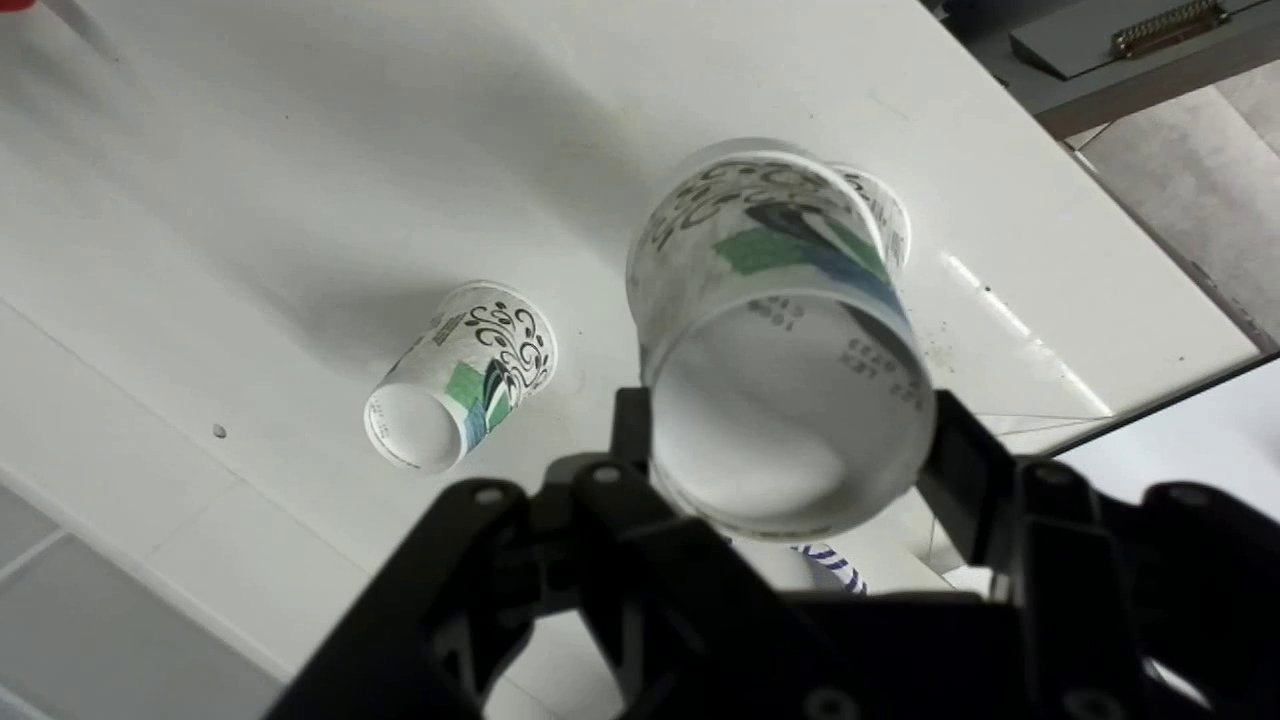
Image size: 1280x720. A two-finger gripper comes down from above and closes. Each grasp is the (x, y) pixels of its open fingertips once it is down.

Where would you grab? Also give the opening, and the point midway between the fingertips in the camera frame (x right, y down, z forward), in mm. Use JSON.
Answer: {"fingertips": [[401, 331], [494, 452]], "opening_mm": 88, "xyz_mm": [-113, 17, 422]}

